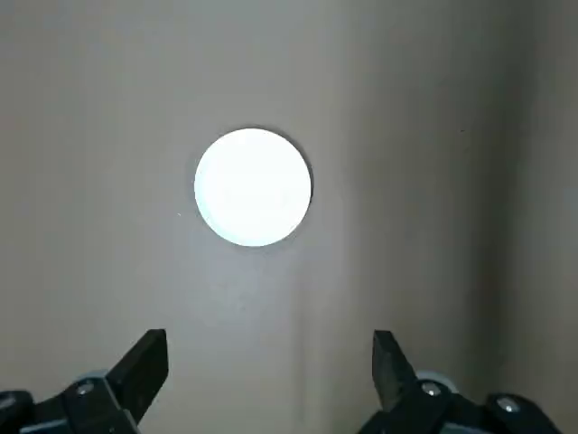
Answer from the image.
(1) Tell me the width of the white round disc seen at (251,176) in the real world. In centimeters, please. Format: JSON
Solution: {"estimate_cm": 18.6}
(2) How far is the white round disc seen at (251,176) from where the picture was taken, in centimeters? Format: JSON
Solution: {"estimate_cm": 56.4}
